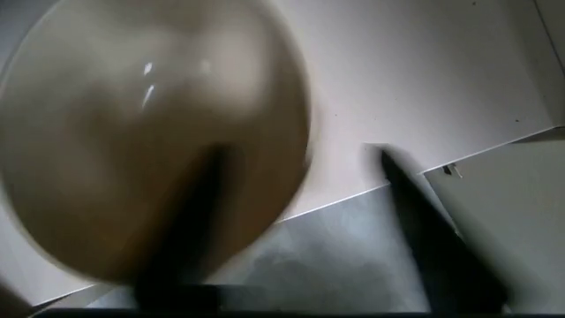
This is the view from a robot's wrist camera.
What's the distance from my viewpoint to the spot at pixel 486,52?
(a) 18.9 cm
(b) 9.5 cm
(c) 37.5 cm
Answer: (a)
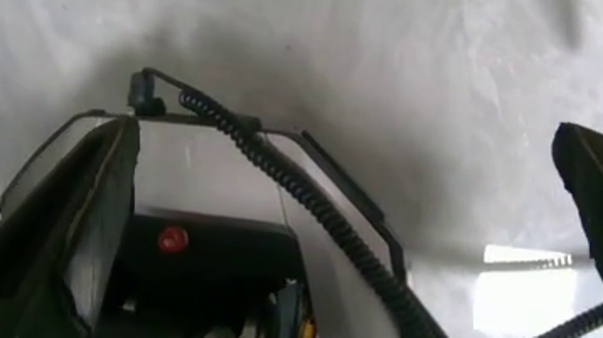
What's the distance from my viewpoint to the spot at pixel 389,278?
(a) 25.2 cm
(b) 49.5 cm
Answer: (b)
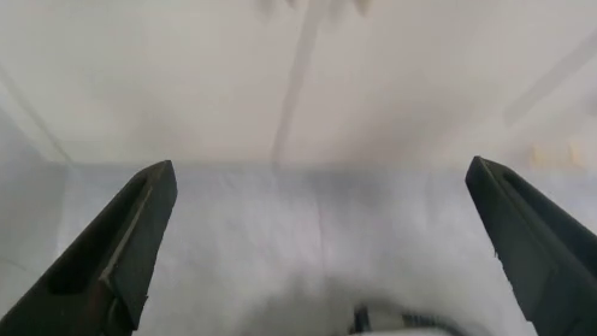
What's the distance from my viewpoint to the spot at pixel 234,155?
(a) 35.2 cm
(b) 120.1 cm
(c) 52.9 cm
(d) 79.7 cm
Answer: (d)
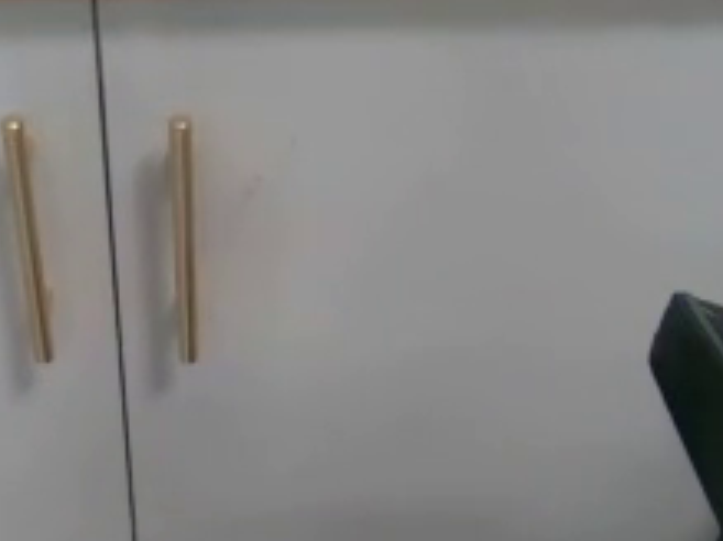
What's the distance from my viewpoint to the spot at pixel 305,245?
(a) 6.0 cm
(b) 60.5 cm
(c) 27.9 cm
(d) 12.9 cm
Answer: (b)
